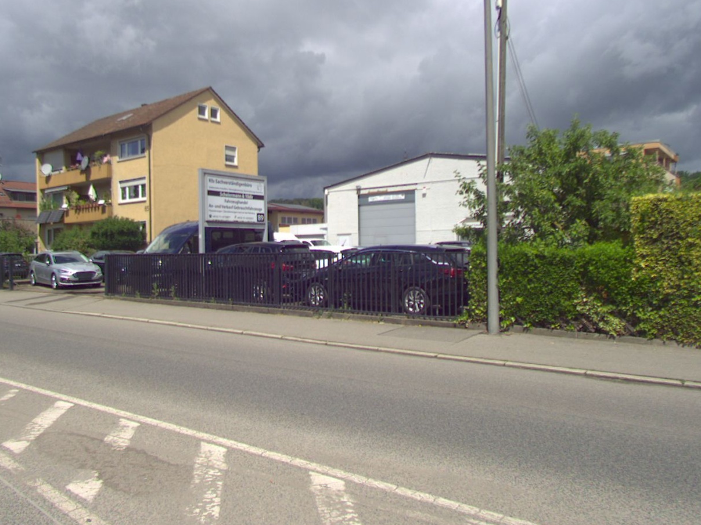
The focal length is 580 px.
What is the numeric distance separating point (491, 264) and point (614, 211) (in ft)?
6.69

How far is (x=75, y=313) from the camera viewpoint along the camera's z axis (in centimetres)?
1451

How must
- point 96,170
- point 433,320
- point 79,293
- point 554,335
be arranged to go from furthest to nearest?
1. point 96,170
2. point 79,293
3. point 433,320
4. point 554,335

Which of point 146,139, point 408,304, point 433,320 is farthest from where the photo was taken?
point 146,139

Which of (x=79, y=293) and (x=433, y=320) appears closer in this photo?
(x=433, y=320)

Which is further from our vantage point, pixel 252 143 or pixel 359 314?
pixel 252 143

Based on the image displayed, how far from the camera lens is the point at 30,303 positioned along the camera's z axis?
694 inches

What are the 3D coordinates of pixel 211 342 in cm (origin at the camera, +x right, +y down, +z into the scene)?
(-246, 137, 998)

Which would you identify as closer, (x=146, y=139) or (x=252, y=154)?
(x=146, y=139)

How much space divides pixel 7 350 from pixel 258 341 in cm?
408

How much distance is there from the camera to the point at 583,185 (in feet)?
36.4

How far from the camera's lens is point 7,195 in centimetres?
6465

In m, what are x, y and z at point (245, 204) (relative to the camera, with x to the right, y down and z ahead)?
(-3.16, -1.68, 17.05)

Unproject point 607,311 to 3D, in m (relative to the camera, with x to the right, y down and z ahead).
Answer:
(3.97, 0.74, 9.66)

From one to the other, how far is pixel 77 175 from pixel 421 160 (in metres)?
23.9

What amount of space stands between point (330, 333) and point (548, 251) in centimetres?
399

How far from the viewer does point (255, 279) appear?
13779mm

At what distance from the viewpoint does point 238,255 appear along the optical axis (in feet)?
46.6

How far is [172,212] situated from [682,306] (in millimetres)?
31715

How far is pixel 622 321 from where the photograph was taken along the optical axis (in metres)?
9.63

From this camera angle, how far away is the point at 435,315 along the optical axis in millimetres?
11810

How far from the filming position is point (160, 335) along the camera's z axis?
10.7m

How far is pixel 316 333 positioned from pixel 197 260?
5.76 meters
